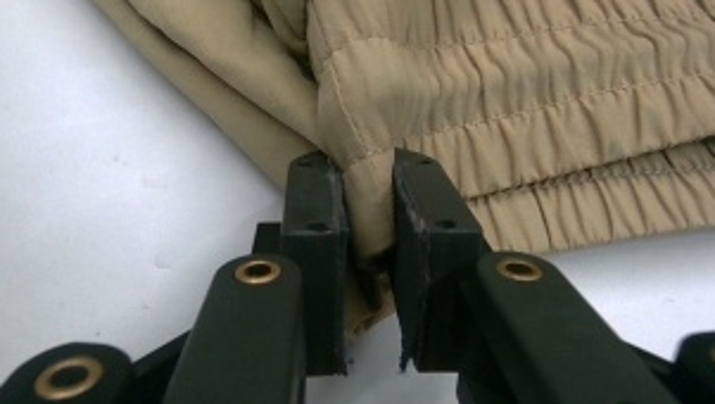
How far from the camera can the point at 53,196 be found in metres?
0.114

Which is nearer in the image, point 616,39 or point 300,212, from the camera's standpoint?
point 300,212

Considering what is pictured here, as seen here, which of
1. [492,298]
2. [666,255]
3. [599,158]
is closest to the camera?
[492,298]

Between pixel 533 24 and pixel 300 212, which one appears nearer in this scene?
pixel 300 212

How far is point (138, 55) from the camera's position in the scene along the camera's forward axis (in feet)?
0.458

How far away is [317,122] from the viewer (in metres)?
0.100

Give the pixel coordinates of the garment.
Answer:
[564,60]

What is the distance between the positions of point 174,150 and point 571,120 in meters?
0.089

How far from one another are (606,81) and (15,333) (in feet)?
0.421

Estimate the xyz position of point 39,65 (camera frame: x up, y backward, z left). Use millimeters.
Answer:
(36, -134, 84)

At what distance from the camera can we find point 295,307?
0.202 ft

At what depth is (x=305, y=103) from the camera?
3.98 inches

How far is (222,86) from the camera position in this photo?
0.361ft

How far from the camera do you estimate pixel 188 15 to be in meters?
0.106

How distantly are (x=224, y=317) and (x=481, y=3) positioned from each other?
0.283 feet

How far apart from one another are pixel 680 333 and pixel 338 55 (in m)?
0.095

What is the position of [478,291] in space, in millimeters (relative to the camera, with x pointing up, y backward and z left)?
(-12, -67, -16)

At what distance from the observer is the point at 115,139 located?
124 millimetres
